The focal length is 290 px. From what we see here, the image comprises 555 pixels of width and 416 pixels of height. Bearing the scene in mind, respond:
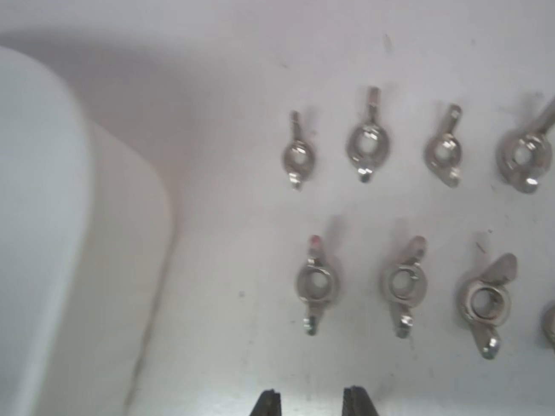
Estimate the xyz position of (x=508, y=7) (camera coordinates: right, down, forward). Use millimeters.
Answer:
(114, -92, 147)

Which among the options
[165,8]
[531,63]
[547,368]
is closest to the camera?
[547,368]

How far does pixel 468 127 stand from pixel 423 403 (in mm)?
121

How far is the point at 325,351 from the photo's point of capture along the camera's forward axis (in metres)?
0.127

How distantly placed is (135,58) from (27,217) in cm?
9.9

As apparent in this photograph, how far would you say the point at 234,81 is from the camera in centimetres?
15.8

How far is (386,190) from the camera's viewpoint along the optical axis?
13.9cm

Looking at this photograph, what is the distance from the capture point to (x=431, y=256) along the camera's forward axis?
131mm

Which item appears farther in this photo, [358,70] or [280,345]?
[358,70]

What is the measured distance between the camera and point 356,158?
0.139 metres

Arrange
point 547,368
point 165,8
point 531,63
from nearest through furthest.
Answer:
point 547,368
point 531,63
point 165,8

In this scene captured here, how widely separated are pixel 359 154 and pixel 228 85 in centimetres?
7.7

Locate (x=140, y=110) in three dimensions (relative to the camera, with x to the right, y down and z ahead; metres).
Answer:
(-0.074, -0.048, 0.160)

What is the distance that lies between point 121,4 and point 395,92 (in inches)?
6.28

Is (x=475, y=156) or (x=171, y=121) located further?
(x=171, y=121)

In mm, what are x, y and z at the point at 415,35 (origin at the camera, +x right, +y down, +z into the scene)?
(70, -80, 151)

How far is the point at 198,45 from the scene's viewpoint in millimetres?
164

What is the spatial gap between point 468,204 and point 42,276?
0.214m

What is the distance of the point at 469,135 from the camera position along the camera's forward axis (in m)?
0.139

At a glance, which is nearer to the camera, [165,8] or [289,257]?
[289,257]

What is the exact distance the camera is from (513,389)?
118mm

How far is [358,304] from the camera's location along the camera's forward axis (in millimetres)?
130
